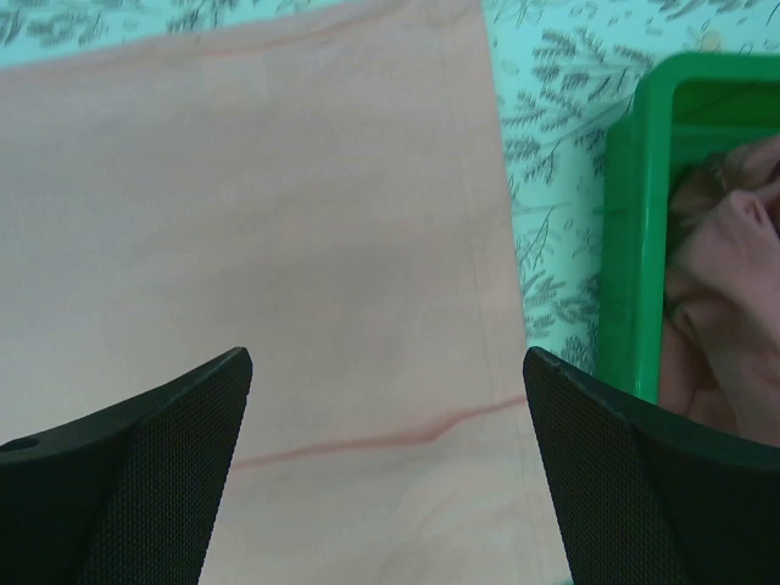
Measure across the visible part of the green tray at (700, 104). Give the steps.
Physical size ≈ 14.6 cm
Edges: (598, 341), (729, 55)
Apparent size = √((729 − 598)² + (341 − 55)²) = 315 px
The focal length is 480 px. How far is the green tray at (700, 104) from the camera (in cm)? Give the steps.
Depth = focal length × physical size ÷ apparent size = 480 × 14.6 ÷ 315 = 22.2 cm
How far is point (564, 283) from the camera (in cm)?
26.8
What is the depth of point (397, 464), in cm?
27.1
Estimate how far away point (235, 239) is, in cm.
25.1
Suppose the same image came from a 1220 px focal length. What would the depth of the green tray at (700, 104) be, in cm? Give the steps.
Depth = focal length × physical size ÷ apparent size = 1220 × 14.6 ÷ 315 = 56.5 cm
